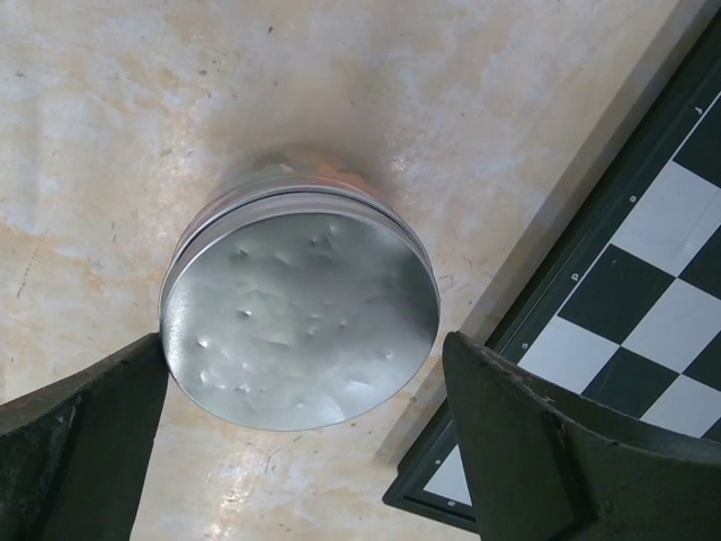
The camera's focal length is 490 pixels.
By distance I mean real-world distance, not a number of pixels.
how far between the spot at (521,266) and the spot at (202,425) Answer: 170 mm.
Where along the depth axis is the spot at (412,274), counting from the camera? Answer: 136 mm.
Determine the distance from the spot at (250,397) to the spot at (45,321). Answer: 124 mm.
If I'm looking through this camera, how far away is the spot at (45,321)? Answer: 205 mm.
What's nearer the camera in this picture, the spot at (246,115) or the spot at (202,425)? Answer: The spot at (246,115).
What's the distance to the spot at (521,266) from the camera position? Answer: 223 mm.
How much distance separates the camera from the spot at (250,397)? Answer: 145 mm.
